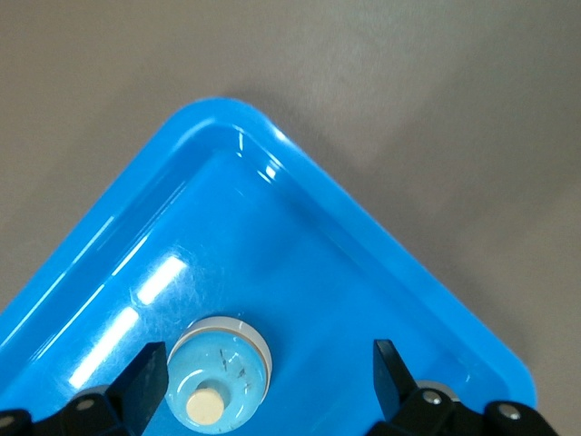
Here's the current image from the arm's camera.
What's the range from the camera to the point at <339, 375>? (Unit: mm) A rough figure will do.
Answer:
about 229 millimeters
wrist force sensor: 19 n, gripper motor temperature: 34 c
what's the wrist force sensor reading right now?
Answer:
the wrist force sensor reads 19 n.
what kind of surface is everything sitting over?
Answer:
it's a plain, smooth grey-brown surface.
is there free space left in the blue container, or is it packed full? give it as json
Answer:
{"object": "blue container", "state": "mostly empty"}
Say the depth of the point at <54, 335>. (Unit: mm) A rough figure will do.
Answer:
about 223 millimeters
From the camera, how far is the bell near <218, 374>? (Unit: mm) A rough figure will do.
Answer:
about 192 millimeters
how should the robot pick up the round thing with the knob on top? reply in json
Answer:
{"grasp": "close the fingers gently around its sides", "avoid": "pressing down on the knob"}
